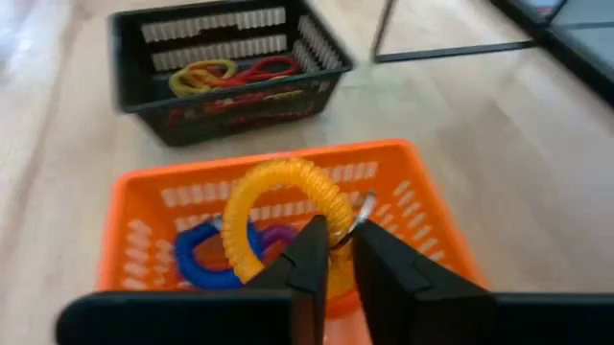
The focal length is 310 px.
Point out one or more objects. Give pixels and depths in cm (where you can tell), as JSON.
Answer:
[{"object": "yellow coil ring", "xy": [286, 222]}, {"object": "orange basket", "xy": [428, 222], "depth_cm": 15.9}]

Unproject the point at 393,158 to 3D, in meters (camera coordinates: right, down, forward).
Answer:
(0.047, -0.008, 0.172)

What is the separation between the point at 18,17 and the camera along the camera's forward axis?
0.311 m

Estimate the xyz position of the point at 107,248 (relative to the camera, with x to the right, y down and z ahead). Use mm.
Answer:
(-81, 31, 125)

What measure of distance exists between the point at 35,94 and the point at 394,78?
1.024ft

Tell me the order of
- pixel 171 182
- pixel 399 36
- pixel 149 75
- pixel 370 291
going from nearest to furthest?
pixel 370 291
pixel 171 182
pixel 149 75
pixel 399 36

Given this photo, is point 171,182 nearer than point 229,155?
Yes

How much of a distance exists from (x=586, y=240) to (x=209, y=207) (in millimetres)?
250

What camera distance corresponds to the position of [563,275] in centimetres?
19.5

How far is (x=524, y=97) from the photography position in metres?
0.300

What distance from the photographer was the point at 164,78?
10.40 inches

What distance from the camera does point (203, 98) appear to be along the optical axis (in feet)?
0.612

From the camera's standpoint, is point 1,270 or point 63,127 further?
point 63,127

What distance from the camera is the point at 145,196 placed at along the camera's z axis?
15.1 cm

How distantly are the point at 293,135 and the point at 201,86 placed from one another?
0.088 meters

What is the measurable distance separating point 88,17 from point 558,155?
0.468 m

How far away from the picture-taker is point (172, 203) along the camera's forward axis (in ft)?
0.522

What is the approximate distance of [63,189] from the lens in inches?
7.96
